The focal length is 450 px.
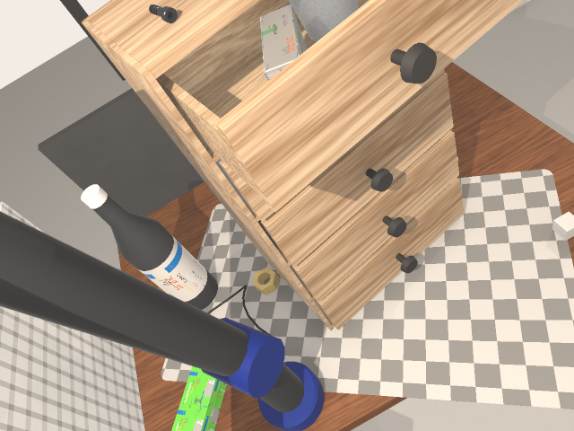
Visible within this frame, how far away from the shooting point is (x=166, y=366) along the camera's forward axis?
2.528 feet

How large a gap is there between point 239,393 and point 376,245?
0.311 metres

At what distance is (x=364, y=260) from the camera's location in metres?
0.629

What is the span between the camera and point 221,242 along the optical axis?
894 millimetres

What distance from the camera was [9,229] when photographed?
269 millimetres

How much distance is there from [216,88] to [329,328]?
0.400 meters

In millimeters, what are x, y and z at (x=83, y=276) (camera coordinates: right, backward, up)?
(-140, -310, -42)

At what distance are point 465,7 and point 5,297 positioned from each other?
379 millimetres

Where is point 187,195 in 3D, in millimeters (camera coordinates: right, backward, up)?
(-224, -1021, 46)

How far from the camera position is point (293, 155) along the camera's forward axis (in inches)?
12.73

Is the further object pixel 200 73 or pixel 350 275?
pixel 350 275

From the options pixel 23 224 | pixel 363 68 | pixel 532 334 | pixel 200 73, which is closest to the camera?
pixel 23 224

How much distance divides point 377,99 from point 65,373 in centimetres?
73.4

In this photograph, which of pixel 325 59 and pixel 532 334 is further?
pixel 532 334

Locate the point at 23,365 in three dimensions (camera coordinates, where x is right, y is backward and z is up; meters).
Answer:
(-0.413, -0.708, -0.236)

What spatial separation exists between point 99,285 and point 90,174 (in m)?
0.768

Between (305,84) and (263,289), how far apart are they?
51.8 cm

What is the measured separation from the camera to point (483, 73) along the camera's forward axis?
2.178 meters

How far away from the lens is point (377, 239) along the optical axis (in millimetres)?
619

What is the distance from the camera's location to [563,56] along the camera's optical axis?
6.747ft

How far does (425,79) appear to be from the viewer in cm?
31.9

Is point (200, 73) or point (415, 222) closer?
point (200, 73)

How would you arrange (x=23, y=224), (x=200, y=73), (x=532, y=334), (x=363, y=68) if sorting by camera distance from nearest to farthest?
1. (x=23, y=224)
2. (x=363, y=68)
3. (x=200, y=73)
4. (x=532, y=334)
